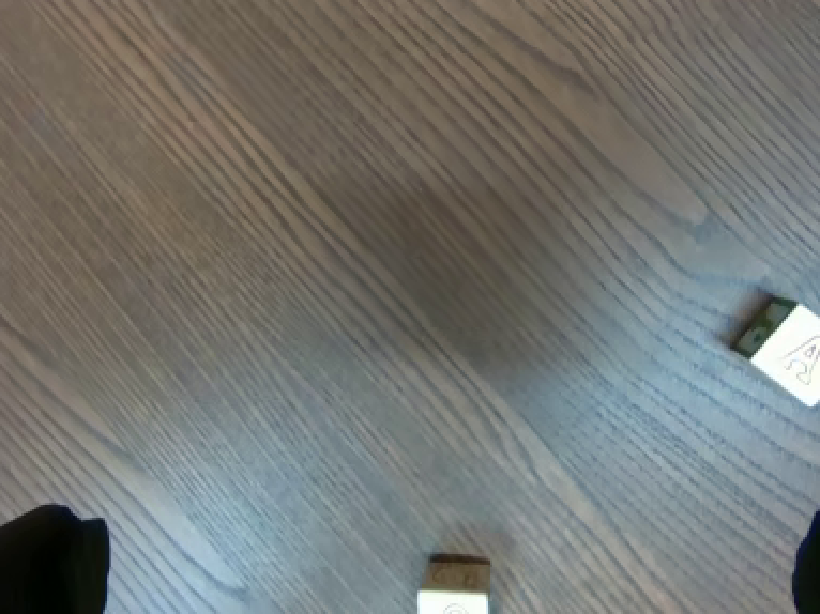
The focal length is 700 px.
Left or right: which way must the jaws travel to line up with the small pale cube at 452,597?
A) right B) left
A)
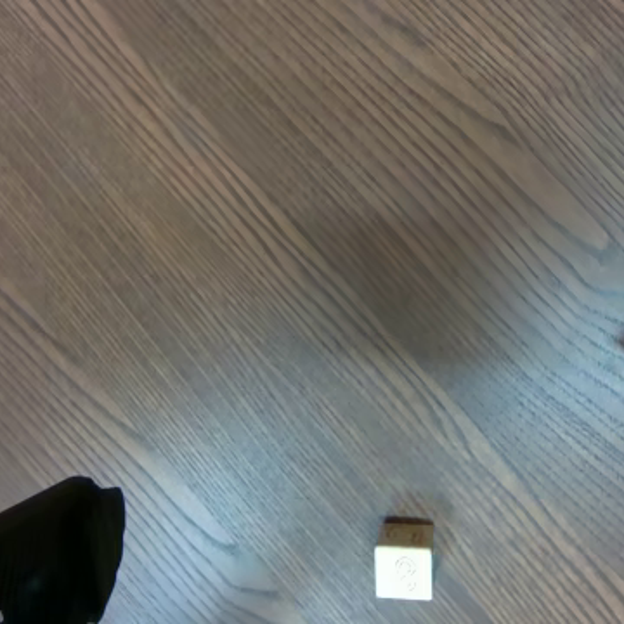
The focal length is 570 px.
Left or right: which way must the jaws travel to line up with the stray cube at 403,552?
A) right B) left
A)
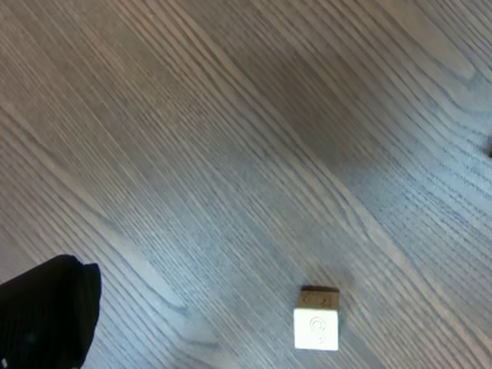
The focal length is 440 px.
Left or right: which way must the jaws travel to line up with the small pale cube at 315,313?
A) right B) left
A)
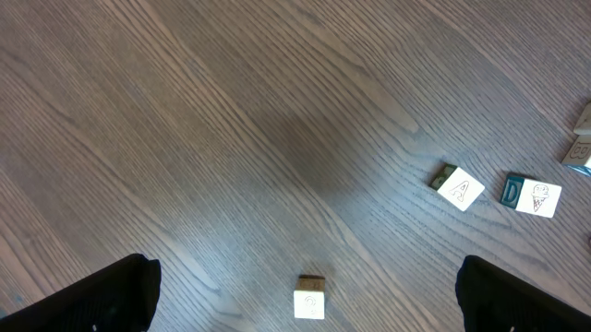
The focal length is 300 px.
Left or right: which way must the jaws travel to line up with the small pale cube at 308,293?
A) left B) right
B)
